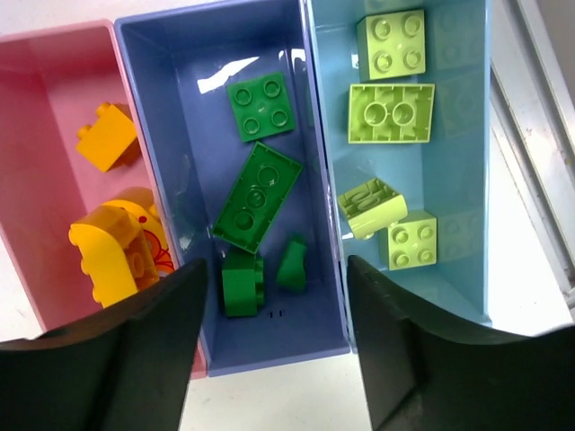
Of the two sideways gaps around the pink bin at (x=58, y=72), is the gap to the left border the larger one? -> no
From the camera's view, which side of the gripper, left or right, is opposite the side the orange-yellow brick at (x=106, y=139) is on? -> right
